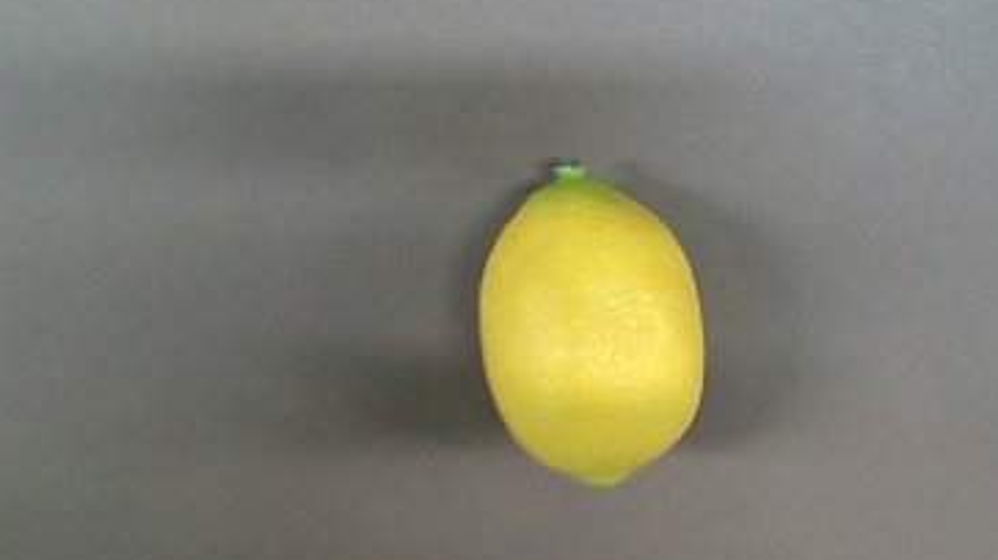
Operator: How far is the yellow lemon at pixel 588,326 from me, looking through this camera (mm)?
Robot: 289mm
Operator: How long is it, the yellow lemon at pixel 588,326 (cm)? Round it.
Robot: 9cm
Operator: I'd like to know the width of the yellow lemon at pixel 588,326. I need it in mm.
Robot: 62mm
